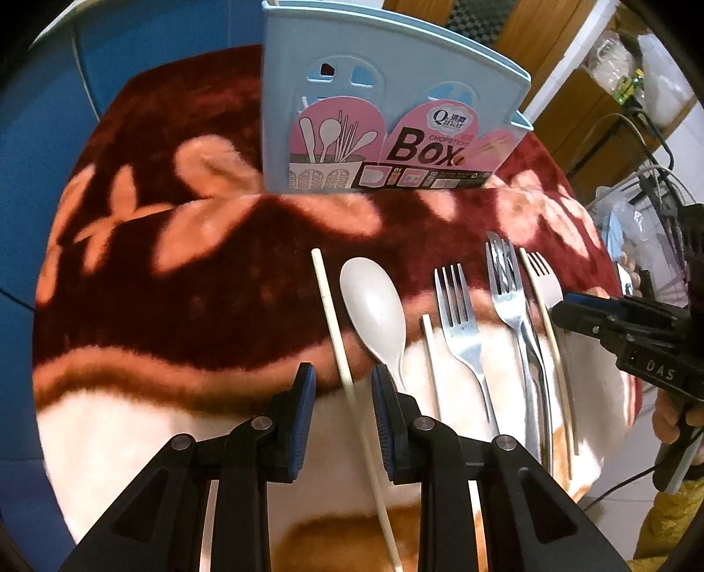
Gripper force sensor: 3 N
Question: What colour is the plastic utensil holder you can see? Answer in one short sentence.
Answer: The utensil holder is light blue.

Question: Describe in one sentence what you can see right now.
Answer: Several utensils, including forks, a spoon and chopsticks, lie on a patterned fuzzy blanket in front of a plastic holder, with black gripper jaws in the foreground and another gripper at the right.

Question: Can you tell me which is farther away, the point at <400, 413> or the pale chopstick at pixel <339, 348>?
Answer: the pale chopstick at pixel <339, 348>

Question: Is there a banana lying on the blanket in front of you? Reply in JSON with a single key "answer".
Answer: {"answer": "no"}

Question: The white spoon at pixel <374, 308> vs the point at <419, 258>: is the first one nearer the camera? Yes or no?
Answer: yes

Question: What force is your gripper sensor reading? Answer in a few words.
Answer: It reads 3 N.

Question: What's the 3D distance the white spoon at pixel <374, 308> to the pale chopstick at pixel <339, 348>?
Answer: 25 millimetres

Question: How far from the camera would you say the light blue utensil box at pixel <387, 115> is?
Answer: 113 millimetres

